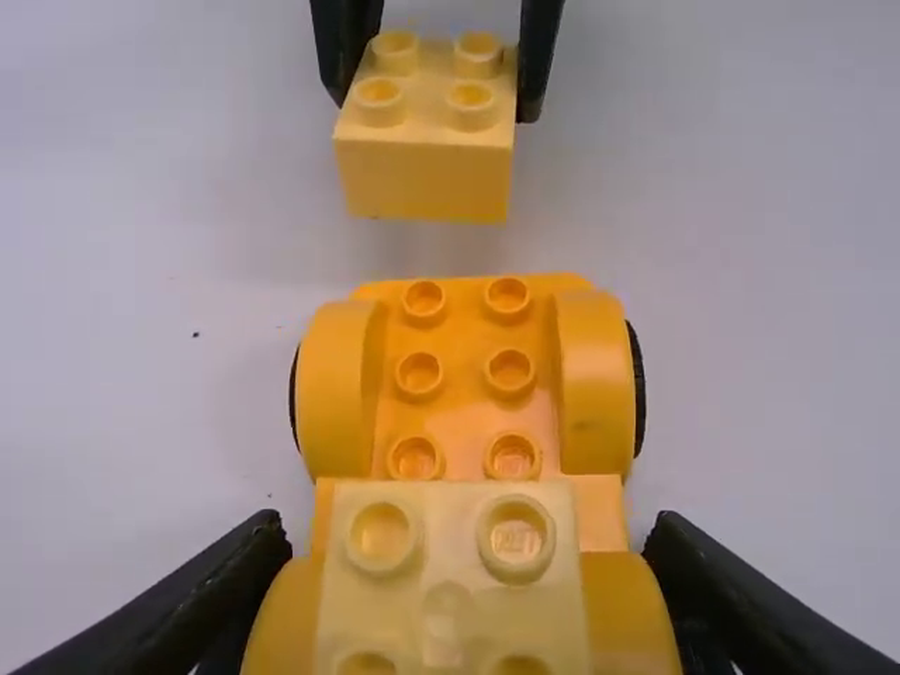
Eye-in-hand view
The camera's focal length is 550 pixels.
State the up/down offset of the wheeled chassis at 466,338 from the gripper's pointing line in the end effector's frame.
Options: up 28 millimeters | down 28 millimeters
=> up 28 millimeters
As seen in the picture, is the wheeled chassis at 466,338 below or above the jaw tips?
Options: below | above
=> above
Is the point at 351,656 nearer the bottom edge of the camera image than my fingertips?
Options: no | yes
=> yes
